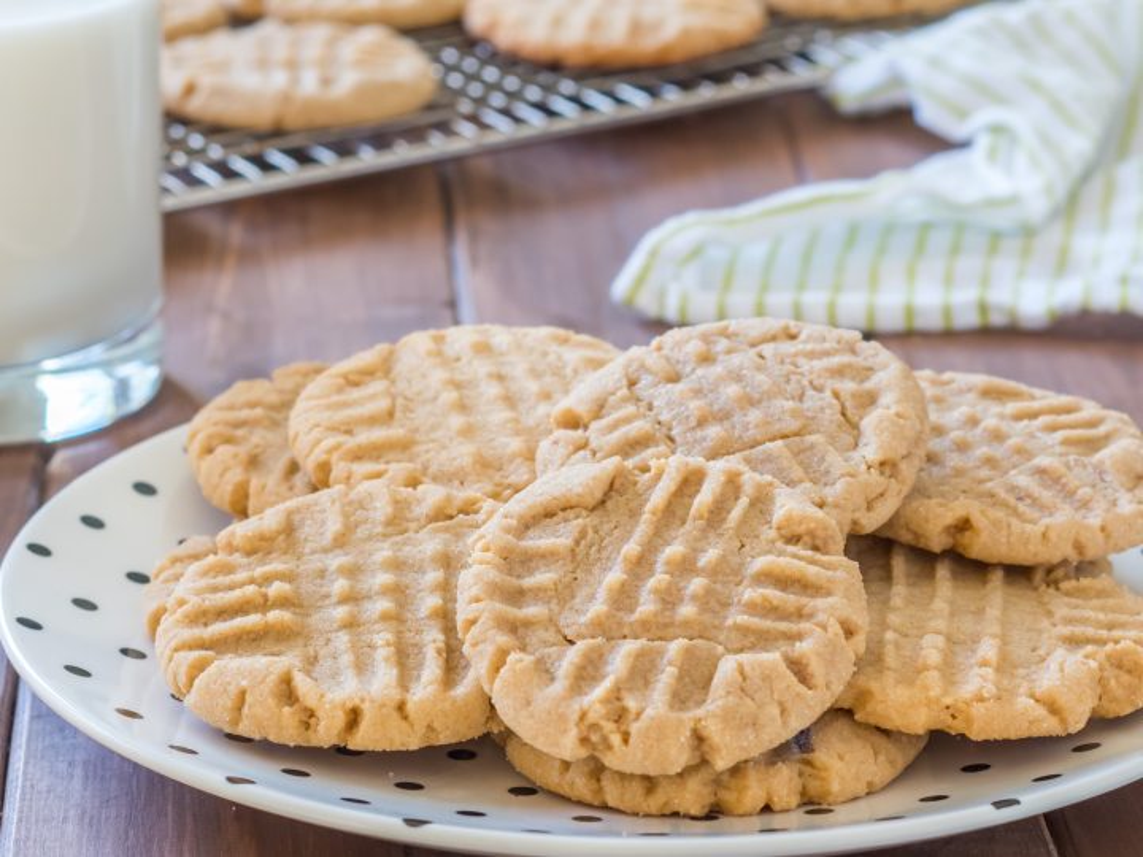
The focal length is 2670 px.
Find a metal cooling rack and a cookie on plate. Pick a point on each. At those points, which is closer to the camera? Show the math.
Metal cooling rack: at (497, 113), depth: about 71.0 cm
Cookie on plate: at (743, 784), depth: about 44.4 cm
Comparison: 44.4 < 71.0
Closer to the camera: cookie on plate
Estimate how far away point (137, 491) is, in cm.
51.8
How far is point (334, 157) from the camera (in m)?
0.689
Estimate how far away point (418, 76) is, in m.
0.691
